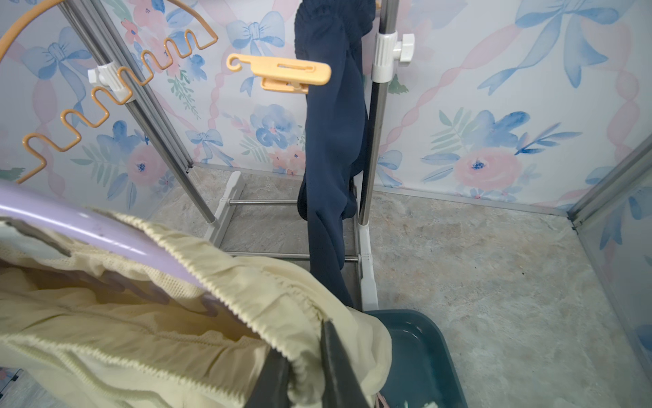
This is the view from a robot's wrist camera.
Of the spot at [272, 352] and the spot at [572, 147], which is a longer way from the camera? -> the spot at [572, 147]
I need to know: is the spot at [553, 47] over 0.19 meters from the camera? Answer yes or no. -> yes
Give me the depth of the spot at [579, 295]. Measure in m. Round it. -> 0.46 meters
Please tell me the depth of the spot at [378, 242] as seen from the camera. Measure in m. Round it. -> 0.58 meters
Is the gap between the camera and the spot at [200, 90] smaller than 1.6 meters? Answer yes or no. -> yes
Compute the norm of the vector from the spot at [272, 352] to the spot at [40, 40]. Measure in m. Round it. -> 0.78 meters
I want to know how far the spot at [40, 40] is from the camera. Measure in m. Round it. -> 0.48 meters
